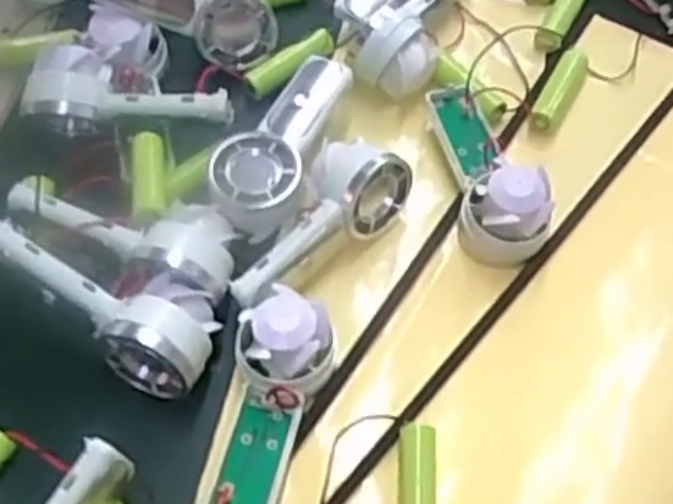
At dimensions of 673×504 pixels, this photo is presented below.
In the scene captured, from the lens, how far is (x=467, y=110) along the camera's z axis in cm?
42.2

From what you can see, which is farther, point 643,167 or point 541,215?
point 643,167

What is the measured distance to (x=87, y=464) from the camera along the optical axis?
31.2 cm

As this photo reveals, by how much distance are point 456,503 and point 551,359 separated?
0.079 meters

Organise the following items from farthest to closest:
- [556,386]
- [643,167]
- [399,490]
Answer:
[643,167], [556,386], [399,490]

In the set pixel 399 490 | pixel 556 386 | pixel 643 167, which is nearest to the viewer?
pixel 399 490

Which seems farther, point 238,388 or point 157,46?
point 157,46

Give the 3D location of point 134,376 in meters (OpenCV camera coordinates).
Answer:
(-0.079, 0.049, 0.358)

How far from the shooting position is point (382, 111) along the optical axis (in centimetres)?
44.8

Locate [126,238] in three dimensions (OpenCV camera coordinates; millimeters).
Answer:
(-84, -6, 363)

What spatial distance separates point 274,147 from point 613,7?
214 millimetres

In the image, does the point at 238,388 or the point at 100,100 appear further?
the point at 100,100

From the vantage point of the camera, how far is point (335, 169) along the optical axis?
0.391m

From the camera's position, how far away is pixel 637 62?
456 mm

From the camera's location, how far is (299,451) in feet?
1.150

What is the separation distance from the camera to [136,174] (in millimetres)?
400

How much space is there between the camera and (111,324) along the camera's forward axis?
34.0 centimetres

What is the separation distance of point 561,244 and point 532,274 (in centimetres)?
2.1

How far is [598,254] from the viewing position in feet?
1.297

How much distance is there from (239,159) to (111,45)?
0.297 feet

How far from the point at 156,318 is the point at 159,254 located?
28 mm

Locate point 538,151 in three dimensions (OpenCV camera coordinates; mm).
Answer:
(98, -48, 428)

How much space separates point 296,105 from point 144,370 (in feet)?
0.438
